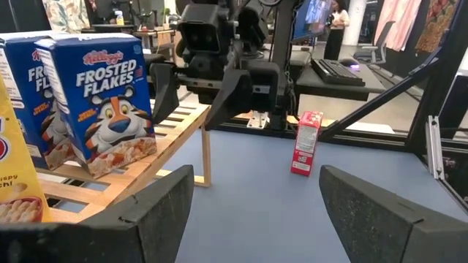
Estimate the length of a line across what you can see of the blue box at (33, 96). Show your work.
Real size ~ 12.4 cm
Opposite edges: (23, 33), (45, 168)
Apparent size = sqrt((45 - 23)**2 + (168 - 33)**2) = 137 px
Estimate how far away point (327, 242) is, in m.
0.362
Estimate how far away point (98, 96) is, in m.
0.205
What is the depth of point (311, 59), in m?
1.285
